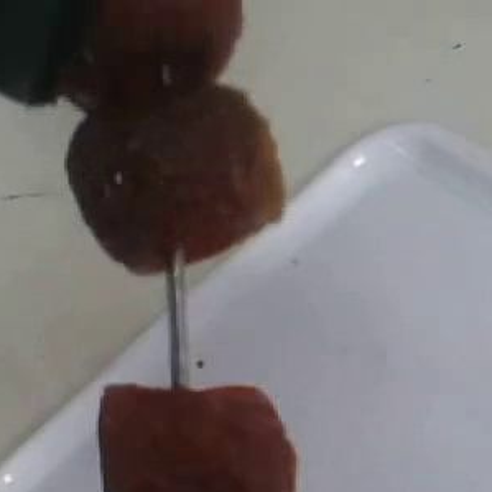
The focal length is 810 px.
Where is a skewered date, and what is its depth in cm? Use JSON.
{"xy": [199, 464], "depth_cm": 10.0}
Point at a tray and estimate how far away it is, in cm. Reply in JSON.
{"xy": [478, 357], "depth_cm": 26.8}
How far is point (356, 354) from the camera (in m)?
0.298
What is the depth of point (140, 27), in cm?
10.6
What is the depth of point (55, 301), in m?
0.440
